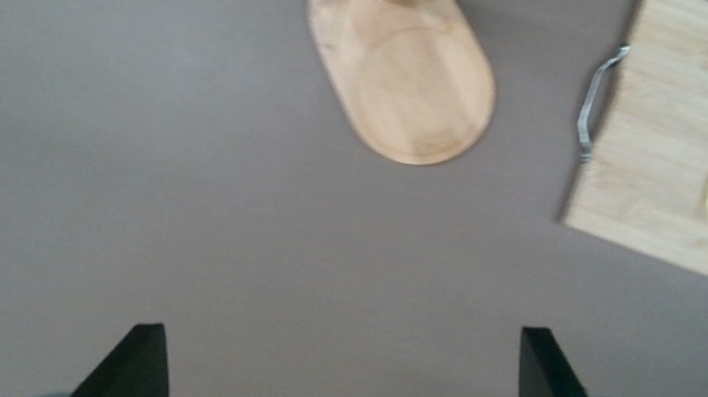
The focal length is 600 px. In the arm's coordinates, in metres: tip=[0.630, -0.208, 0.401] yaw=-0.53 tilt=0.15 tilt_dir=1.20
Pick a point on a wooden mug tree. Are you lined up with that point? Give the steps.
Wooden mug tree: at (401, 51)
Where the gripper would land: (381, 226)
Offset right in the picture ≈ 0.021 m
Offset up in the picture ≈ 0.164 m
Picture right, in the arm's axes = (cos(yaw), sin(yaw)) = (cos(-0.53), sin(-0.53)) = (0.863, -0.506)
Picture up, in the arm's axes = (-sin(yaw), cos(yaw)) = (0.506, 0.863)
Move = offset right * picture right + offset up * picture up = 0.021 * (0.863, -0.506) + 0.164 * (0.506, 0.863) = (0.101, 0.131) m
New position = tip + move = (0.630, -0.208) + (0.101, 0.131) = (0.731, -0.077) m
Distance to move = sqrt(0.101^2 + 0.131^2) = 0.165 m
Lined up (within 0.02 m)? 0.165 >= 0.02, so no
